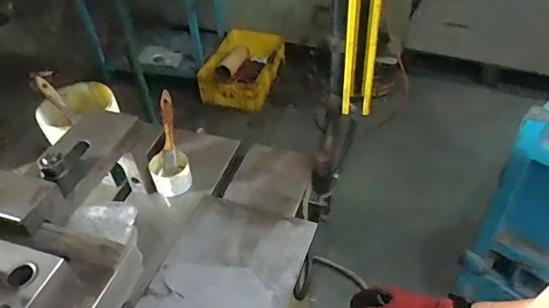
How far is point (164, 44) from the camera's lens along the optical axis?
2.617 metres

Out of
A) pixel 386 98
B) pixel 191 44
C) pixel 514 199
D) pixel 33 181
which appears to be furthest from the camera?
pixel 191 44

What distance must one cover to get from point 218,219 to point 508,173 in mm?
602

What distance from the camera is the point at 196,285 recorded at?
650mm

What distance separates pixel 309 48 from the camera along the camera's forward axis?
2.566 metres

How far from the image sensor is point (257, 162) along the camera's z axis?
832 millimetres

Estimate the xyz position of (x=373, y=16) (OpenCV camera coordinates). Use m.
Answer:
(0.151, -0.209, 0.703)

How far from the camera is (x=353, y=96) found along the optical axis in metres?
0.841

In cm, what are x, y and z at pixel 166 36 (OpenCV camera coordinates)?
(-60.3, -65.6, 258.0)

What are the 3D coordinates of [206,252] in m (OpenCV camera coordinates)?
(-0.105, 0.150, 0.696)

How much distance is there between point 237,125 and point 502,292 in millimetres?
1260

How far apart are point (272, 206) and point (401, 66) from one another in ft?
5.258

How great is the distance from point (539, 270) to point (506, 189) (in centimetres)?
23.6

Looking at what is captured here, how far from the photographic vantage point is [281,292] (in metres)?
0.643

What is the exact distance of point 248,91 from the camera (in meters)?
2.374

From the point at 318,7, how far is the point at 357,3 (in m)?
1.629

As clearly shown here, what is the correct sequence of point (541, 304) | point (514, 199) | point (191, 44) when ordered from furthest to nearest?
point (191, 44) → point (514, 199) → point (541, 304)

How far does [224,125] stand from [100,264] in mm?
1571

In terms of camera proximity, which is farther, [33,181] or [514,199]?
[514,199]

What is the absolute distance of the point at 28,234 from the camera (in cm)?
55.3

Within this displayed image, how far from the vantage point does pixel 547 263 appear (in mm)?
1012

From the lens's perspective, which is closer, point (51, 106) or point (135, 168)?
point (135, 168)

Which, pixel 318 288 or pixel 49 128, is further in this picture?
pixel 318 288
